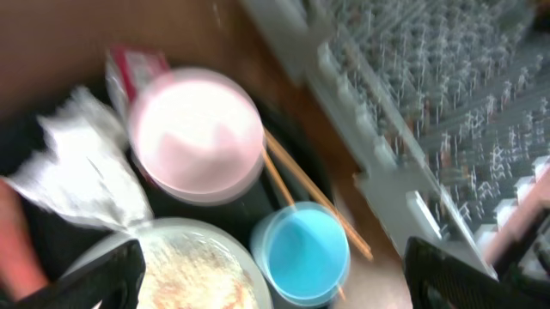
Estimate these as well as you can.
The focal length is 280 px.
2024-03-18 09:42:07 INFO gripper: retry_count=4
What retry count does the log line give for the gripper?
The log line gives a retry count of 4.
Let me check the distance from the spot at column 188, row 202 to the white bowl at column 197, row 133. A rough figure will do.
about 0.07 m
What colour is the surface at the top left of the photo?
Dark brown.
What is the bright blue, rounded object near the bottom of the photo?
It looks like a blue cup.
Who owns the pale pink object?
The photo can't show who owns it, so I can't tell.
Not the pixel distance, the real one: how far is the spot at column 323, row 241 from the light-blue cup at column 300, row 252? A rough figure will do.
about 0.03 m
